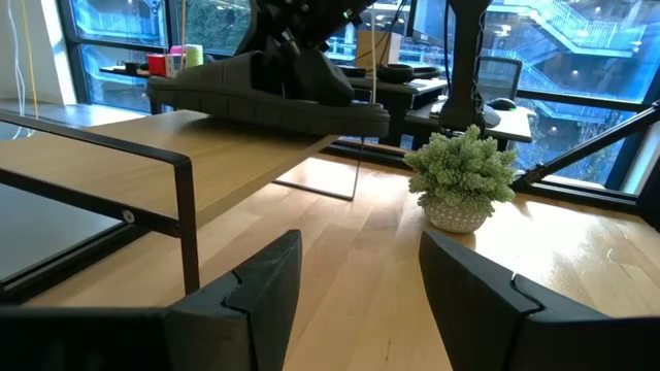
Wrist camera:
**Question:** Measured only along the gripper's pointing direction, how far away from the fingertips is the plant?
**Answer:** 32.2 centimeters.

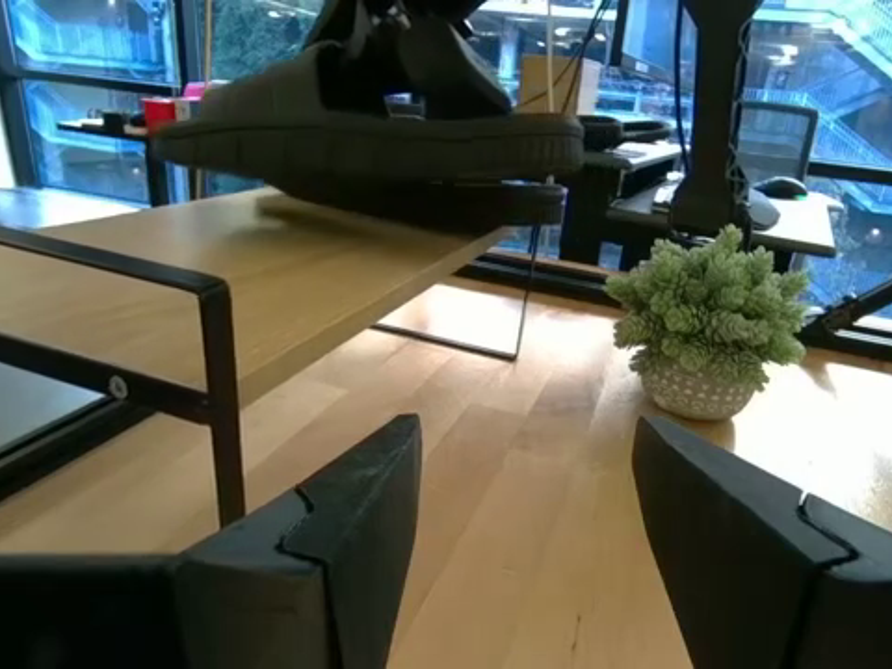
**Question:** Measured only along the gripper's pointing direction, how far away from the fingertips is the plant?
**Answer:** 32.2 centimeters.

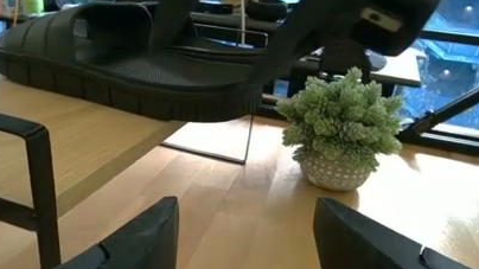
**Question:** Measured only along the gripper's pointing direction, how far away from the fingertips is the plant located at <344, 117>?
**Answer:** 33.5 centimeters.

